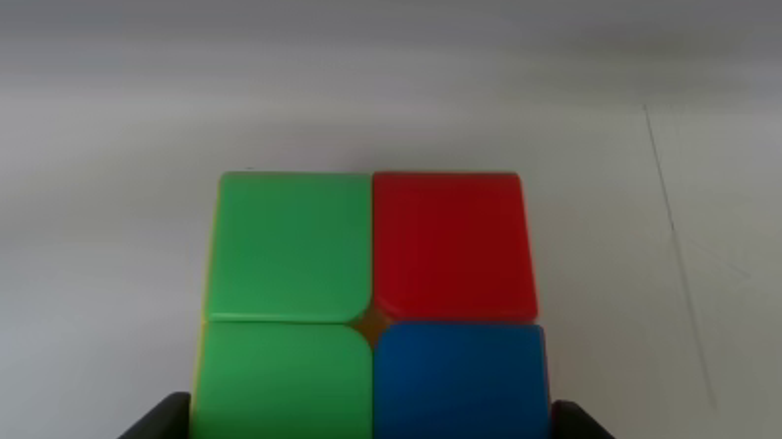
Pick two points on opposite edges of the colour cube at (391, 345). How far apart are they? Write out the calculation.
True size ≈ 5.4 cm
Endpoints: (201, 345), (544, 345)
Size in pixels = 544 − 201 = 343 px
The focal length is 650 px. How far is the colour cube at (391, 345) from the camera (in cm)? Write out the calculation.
Distance from the camera = focal length × true size / size in pixels = 650 × 5.4 / 343 = 10.2 cm
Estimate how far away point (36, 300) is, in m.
0.157
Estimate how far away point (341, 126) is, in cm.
18.7
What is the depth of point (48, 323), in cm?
15.4
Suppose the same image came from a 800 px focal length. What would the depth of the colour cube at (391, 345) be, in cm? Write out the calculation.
Distance from the camera = focal length × true size / size in pixels = 800 × 5.4 / 343 = 12.6 cm
